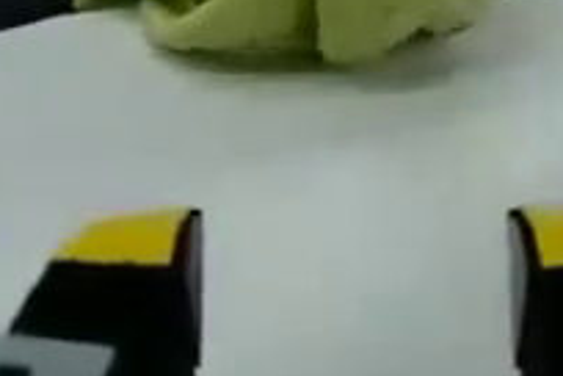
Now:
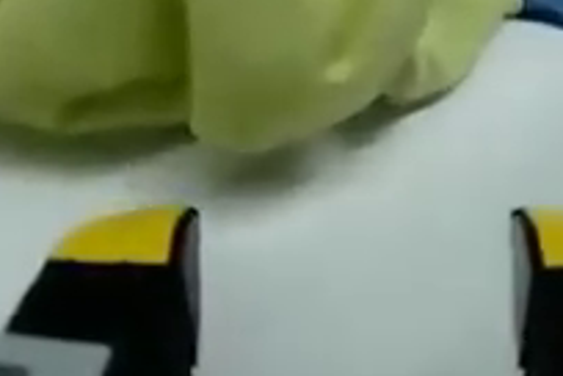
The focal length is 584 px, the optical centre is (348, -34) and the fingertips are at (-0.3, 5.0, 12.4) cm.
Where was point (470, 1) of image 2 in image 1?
out of view
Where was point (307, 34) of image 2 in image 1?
out of view
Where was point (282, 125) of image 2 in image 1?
[372, 48]
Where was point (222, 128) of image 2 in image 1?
[337, 51]
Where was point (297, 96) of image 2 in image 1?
[378, 24]
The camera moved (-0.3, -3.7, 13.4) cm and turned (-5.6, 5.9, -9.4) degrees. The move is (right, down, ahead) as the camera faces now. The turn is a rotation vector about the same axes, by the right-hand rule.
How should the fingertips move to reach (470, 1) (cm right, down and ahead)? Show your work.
In image 1: out of view, so can't triangulate
Estimated depth ≈ 25.3 cm
Right of the camera = (x − centre x) × depth ÷ focal length = (470 − 348) × 25.3 ÷ 584 = 5.3 cm
Down from the camera = (y − centre y) × depth ÷ focal length = (1 − (-34)) × 25.3 ÷ 584 = 1.5 cm
Offset = (right, down, depth) − fingertips = (5.3, 1.5, 25.3) − (-0.3, 5.0, 12.4) = (5.6, -3.5, 12.9) cm
If I closed now, would that point be between the fingertips? no
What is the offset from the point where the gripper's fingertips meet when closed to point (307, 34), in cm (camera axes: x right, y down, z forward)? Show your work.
In image 1: out of view, so can't triangulate
Estimated depth ≈ 13.7 cm
Right of the camera = (x − centre x) × depth ÷ focal length = (307 − 348) × 13.7 ÷ 584 = -1.0 cm
Down from the camera = (y − centre y) × depth ÷ focal length = (34 − (-34)) × 13.7 ÷ 584 = 1.6 cm
Offset = (right, down, depth) − fingertips = (-1.0, 1.6, 13.7) − (-0.3, 5.0, 12.4) = (-0.7, -3.4, 1.3) cm
If I closed now, would that point be between the fingertips? no
